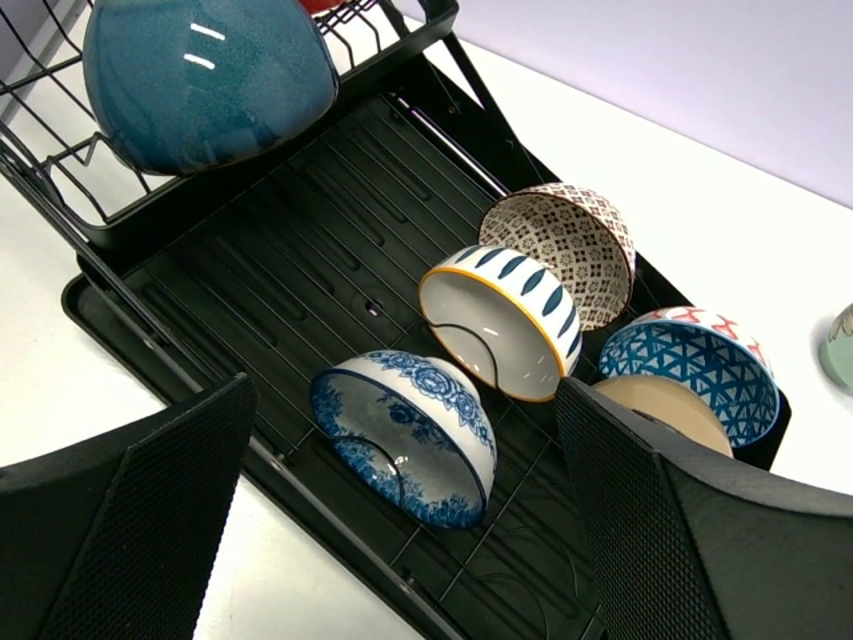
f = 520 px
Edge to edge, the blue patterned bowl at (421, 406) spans 0.097 m.
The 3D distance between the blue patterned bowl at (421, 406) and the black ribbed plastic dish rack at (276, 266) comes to 0.192 m.
